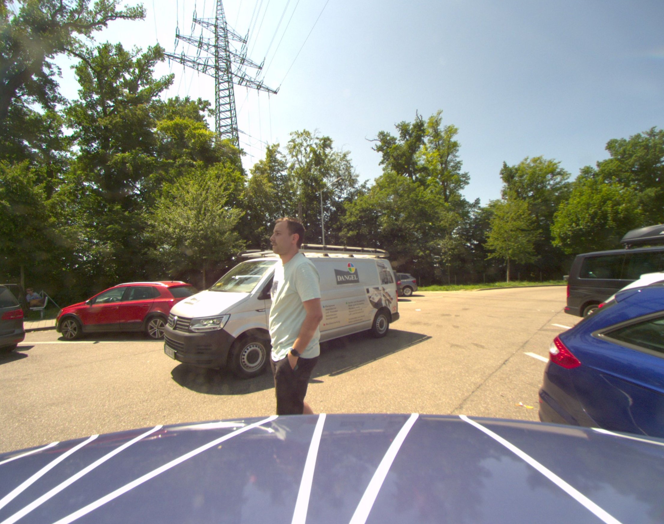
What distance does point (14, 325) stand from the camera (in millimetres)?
5509

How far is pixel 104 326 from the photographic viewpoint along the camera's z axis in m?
6.68

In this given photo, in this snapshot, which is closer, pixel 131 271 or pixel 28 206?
pixel 28 206

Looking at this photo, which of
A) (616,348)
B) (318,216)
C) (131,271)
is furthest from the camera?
(318,216)

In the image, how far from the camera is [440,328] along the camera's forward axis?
792 cm

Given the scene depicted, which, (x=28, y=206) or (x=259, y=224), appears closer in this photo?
(x=28, y=206)

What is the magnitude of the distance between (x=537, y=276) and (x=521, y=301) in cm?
3046

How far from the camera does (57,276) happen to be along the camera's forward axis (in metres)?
17.7

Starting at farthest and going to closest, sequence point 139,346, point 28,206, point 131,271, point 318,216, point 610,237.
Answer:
point 318,216, point 610,237, point 131,271, point 28,206, point 139,346

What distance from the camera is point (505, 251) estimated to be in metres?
27.4

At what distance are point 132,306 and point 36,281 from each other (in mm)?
17651

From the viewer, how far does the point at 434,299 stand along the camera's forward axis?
15884mm

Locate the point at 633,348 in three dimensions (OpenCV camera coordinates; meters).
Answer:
(1.63, 0.47, 1.51)

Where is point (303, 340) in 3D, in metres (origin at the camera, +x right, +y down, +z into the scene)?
(-0.17, 0.48, 1.63)

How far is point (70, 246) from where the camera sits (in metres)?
13.1

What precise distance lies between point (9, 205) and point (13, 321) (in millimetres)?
10089

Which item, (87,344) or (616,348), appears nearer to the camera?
(616,348)

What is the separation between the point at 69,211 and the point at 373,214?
2530cm

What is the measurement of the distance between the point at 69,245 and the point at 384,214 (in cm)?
2510

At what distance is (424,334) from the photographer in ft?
23.8

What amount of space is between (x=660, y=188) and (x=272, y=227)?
62872 mm

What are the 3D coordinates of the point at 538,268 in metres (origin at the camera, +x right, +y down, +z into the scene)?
(27.26, 0.97, 36.95)

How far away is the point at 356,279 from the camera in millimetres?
5925
